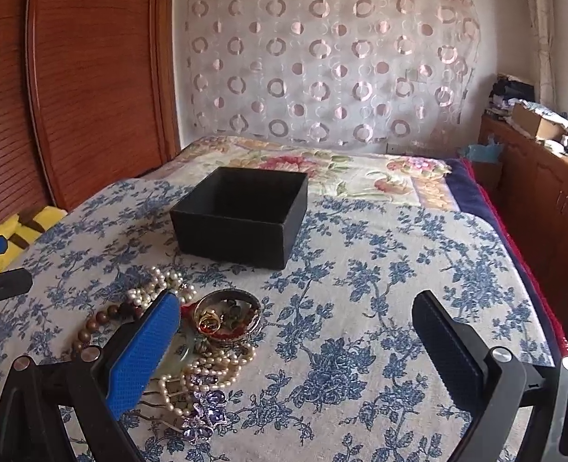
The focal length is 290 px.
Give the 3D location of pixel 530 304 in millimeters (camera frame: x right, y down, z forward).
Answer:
(269, 87, 218)

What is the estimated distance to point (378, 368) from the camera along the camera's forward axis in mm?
195

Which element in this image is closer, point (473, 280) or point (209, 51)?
point (473, 280)

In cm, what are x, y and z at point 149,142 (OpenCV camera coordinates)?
(-67.7, -43.1, 126.2)

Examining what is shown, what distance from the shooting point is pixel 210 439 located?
15.1cm

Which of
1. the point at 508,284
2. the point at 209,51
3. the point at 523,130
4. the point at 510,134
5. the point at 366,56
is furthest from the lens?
the point at 209,51

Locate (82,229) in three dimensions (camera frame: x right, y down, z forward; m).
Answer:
(-0.316, 0.002, 0.366)

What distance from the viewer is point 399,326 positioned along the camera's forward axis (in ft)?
0.747

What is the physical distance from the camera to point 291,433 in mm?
157

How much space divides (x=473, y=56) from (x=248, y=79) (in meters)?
1.751

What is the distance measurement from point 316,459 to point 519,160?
6.024 feet

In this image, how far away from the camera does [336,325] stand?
0.235 m

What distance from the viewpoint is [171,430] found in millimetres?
153

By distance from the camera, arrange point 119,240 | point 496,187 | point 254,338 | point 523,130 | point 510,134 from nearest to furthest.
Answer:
point 254,338
point 119,240
point 523,130
point 510,134
point 496,187

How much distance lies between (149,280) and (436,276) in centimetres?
31.0

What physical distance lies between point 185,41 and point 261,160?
1483mm

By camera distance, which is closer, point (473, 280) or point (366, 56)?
point (473, 280)

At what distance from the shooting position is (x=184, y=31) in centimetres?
181.5

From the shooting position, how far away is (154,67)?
3.696 ft

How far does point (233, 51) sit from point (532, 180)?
7.316 feet

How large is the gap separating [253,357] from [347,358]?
0.074m

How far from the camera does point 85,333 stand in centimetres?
20.5

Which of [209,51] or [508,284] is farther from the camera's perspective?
[209,51]
